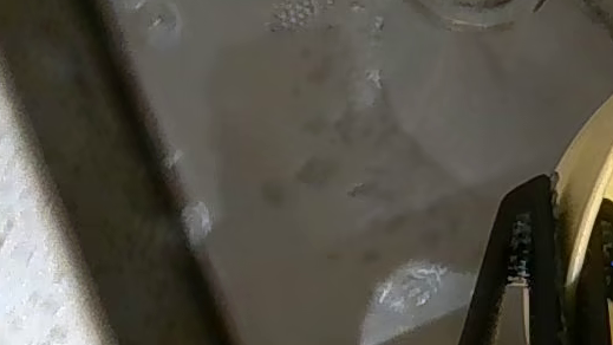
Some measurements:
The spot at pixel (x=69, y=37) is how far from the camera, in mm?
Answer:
It's roughly 413 mm from the lens.
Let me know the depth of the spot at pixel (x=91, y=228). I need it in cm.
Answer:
Roughly 27.7 cm from the viewpoint.
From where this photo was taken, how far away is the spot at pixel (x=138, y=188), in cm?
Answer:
About 41.4 cm from the camera.
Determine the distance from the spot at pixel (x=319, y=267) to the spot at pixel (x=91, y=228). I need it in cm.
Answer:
Roughly 20.7 cm in a straight line.
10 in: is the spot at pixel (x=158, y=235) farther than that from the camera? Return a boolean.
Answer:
True
